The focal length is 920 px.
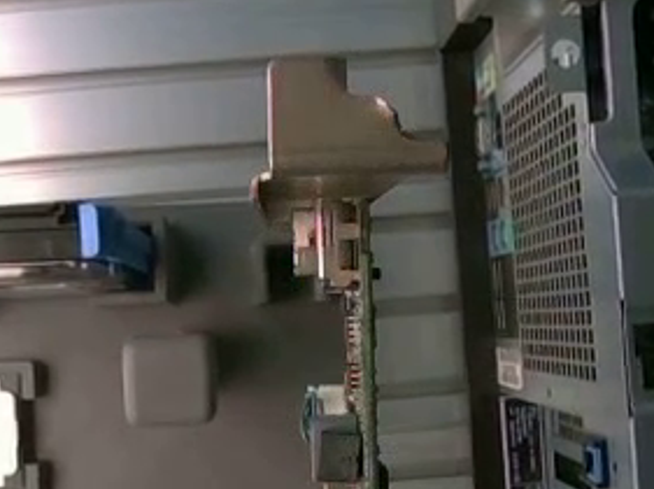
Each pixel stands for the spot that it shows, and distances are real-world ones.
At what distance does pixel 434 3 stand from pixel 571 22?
163mm

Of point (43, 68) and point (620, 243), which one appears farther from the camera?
point (43, 68)

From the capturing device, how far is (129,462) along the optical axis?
1.387ft

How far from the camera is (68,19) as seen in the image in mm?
446

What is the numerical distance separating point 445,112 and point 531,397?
139 millimetres

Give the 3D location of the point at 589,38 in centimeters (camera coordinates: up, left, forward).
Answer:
(6.5, -8.3, 30.2)

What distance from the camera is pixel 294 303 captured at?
17.10 inches

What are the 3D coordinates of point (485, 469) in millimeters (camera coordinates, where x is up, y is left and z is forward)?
(-105, -74, 425)

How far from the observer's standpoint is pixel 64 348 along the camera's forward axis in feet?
1.397

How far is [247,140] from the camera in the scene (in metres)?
0.445

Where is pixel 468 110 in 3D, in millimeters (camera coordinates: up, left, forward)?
(61, -65, 434)

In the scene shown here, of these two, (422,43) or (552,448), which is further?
(422,43)

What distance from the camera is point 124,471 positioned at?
0.422 meters

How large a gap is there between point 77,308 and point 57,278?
0.123 metres

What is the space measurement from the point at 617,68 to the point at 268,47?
0.641 feet

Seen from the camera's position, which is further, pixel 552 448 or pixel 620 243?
pixel 552 448

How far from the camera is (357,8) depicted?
1.484ft

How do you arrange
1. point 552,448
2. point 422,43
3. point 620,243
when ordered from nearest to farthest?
point 620,243 < point 552,448 < point 422,43

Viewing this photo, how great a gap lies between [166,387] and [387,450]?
176mm

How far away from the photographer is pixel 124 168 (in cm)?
44.1

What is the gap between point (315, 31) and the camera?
451 mm

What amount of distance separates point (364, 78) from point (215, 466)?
199 millimetres

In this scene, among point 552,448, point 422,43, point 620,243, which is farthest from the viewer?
point 422,43
